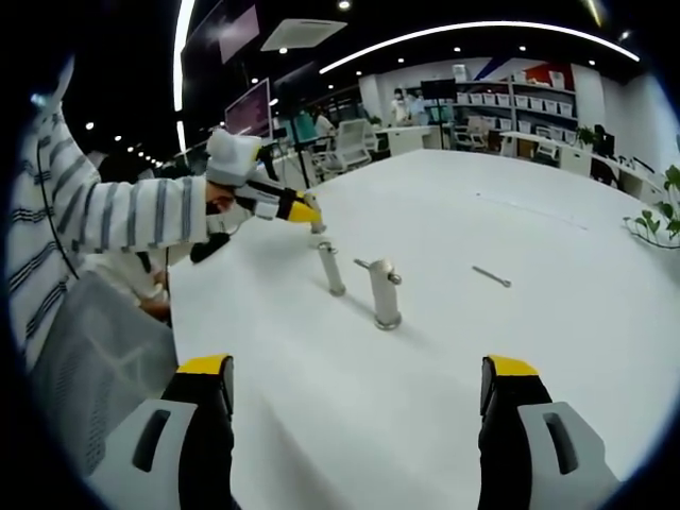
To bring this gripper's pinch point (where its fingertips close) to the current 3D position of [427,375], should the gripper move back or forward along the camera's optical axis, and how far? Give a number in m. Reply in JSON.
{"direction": "forward", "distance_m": 0.027}

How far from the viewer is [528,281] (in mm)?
200

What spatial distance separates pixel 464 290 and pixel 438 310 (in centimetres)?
4.2

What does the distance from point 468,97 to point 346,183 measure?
16.412ft

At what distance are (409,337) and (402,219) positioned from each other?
0.240 m

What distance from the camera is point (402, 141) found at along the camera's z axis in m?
3.046

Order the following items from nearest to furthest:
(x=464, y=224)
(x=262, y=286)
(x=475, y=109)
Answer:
(x=262, y=286) → (x=464, y=224) → (x=475, y=109)

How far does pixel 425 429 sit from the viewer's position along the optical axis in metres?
0.116

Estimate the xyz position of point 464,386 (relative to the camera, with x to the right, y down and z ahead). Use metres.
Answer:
(0.086, 0.095, 0.135)

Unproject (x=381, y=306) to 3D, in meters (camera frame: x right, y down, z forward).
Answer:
(0.027, 0.039, 0.188)

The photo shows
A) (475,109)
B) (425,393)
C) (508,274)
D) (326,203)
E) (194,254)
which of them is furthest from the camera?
(475,109)

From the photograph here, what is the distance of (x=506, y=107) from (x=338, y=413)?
529.2cm

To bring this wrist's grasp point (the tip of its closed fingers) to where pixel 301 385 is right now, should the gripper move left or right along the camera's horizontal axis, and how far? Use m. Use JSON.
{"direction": "left", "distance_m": 0.045}

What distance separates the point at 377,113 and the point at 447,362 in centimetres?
622.8

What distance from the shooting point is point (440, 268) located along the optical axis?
25.5 centimetres

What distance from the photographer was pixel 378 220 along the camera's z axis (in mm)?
394

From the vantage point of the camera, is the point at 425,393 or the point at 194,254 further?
the point at 194,254

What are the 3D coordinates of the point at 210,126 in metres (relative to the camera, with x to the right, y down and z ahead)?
(-3.289, -3.152, 3.883)

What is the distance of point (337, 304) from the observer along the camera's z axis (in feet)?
0.789

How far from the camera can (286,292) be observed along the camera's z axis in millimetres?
275

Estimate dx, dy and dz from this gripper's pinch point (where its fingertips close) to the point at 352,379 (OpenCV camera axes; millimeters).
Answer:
(-2, 34, 38)

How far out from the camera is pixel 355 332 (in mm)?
204

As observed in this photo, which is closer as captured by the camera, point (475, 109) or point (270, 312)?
point (270, 312)

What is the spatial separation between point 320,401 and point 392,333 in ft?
0.287

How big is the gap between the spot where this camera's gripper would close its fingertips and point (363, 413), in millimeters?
52

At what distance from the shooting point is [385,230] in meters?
0.360

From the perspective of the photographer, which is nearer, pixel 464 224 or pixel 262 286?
pixel 262 286
